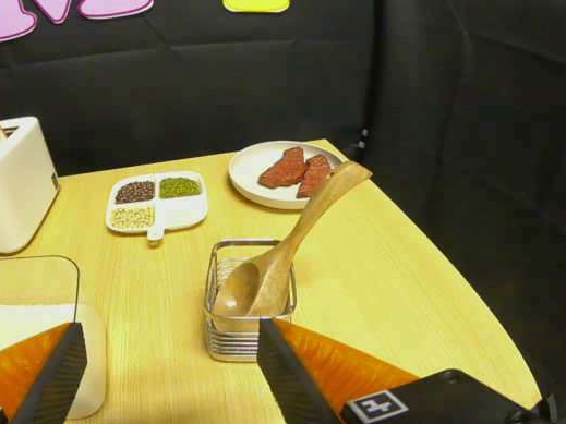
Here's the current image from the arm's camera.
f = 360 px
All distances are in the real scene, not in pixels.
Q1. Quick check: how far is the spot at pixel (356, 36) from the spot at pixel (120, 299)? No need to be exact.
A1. 88 cm.

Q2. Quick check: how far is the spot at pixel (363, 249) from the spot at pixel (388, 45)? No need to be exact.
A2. 69 cm.

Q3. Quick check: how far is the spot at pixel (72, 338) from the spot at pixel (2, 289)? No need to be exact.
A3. 29 cm.

